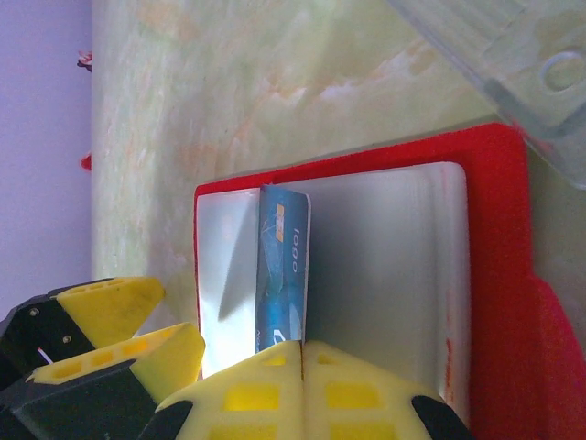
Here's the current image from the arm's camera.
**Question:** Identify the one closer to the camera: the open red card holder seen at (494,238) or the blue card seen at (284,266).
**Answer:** the open red card holder

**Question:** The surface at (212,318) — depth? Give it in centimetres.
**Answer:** 17.5 cm

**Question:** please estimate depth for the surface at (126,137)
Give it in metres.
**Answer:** 0.346 m

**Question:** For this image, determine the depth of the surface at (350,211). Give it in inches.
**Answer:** 4.0 in

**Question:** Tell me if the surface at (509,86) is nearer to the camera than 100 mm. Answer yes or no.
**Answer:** yes

